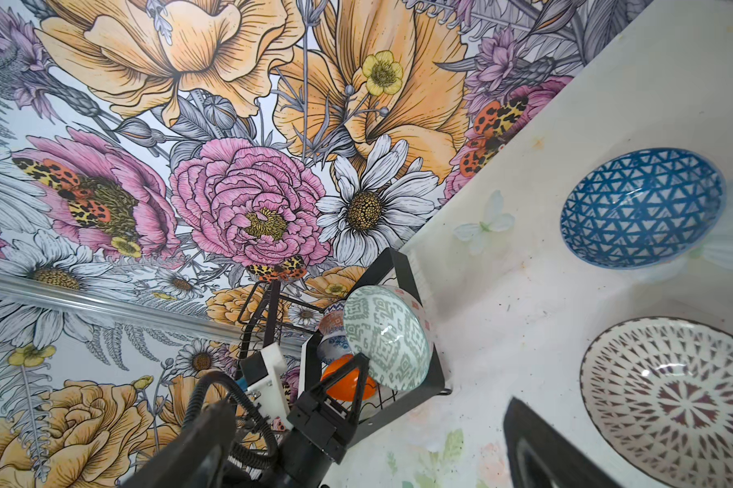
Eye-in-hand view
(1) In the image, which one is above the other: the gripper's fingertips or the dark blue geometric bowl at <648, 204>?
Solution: The dark blue geometric bowl at <648, 204>.
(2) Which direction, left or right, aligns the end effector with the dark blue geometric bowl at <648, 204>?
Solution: right
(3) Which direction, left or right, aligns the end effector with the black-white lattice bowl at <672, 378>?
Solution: right
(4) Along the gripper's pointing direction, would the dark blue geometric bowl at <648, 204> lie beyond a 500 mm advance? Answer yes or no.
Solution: No.
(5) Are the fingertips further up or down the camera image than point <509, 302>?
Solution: Down.
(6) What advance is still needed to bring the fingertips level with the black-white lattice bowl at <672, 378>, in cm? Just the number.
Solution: 11.3
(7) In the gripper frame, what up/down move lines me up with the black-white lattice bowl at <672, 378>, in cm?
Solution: down by 11.3
